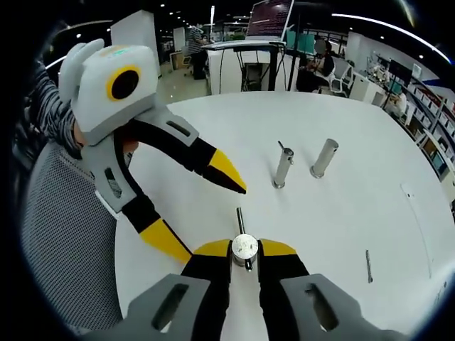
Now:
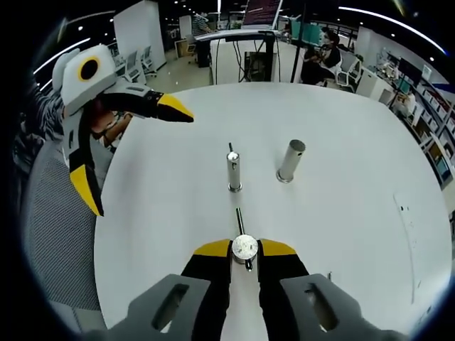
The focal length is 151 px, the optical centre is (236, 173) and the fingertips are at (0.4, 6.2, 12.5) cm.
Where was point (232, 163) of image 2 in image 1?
[286, 157]
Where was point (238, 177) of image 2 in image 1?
[284, 174]
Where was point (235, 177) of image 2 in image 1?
[281, 174]
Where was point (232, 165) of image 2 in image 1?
[285, 159]
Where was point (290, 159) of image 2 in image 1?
[325, 155]
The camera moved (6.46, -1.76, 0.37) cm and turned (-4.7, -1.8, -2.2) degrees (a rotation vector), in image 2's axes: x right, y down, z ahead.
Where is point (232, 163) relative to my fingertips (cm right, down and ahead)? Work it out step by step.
Same point in image 1: (286, 157)
Lens distortion: small
With the camera's turn undone = (286, 157) rotated by (4.7, 1.8, 2.2) degrees = (293, 146)
Disparity in x = 293 - 232 = 61 px
Pixels from centre = 293 - 236 = 57 px
Depth = (focal length · move right - pixels from centre · move ahead) / disparity = (151 · 6.46 - 57 · 0.37) / 61 = (975.46 - 21.09) / 61 = 954.37 / 61 = 15.6 cm
Right of the camera = (x - centre x) · depth / focal length = (232 - 236) · 15.6 / 151 = -0.4 cm
Down from the camera = (y - centre y) · depth / focal length = (163 - 173) · 15.6 / 151 = -1.0 cm
Offset = (right, down, depth) - fingertips = (-0.4, -1.0, 15.6) - (0.4, 6.2, 12.5) = (-0.8, -7.2, 3.1) cm
Between the fingers? no
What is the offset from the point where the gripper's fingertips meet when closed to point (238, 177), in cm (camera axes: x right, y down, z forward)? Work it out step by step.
Same point in image 1: (284, 174)
Lens distortion: small
With the camera's turn undone = (284, 174) rotated by (4.7, 1.8, 2.2) degrees = (290, 163)
Disparity in x = 290 - 238 = 52 px
Pixels from centre = 290 - 236 = 54 px
Depth = (focal length · move right - pixels from centre · move ahead) / disparity = (151 · 6.46 - 54 · 0.37) / 52 = (975.46 - 19.98) / 52 = 955.48 / 52 = 18.4 cm
Right of the camera = (x - centre x) · depth / focal length = (238 - 236) · 18.4 / 151 = 0.2 cm
Down from the camera = (y - centre y) · depth / focal length = (177 - 173) · 18.4 / 151 = 0.5 cm
Offset = (right, down, depth) - fingertips = (0.2, 0.5, 18.4) - (0.4, 6.2, 12.5) = (-0.2, -5.7, 5.9) cm
Between the fingers? no
